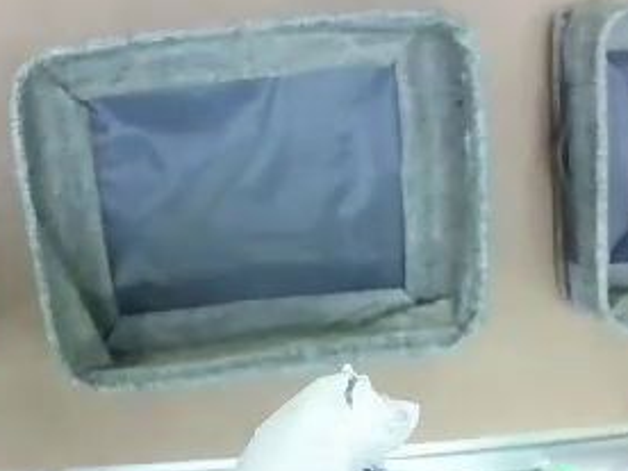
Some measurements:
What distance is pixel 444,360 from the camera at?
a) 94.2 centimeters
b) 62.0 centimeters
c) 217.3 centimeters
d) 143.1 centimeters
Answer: b) 62.0 centimeters
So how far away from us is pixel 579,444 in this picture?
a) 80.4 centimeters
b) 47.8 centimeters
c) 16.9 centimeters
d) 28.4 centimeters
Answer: a) 80.4 centimeters
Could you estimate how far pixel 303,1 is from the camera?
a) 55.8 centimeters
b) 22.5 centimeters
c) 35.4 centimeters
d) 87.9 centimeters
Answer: a) 55.8 centimeters
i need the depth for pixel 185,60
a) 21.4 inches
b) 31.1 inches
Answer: a) 21.4 inches
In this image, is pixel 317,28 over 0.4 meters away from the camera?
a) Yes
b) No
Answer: a) Yes
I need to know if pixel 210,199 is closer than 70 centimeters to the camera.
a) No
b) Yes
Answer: b) Yes
